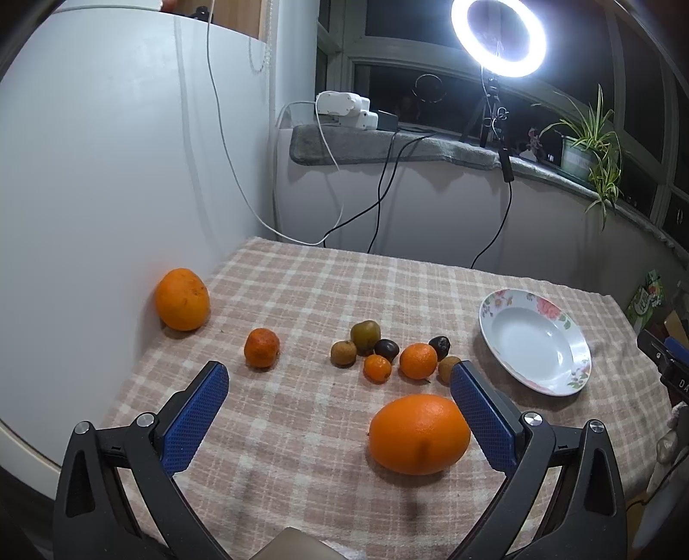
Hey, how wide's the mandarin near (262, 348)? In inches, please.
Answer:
1.4
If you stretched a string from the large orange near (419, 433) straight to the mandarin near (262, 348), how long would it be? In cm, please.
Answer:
15.7
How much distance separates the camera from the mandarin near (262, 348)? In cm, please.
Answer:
23.6
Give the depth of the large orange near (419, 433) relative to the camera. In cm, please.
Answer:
14.5
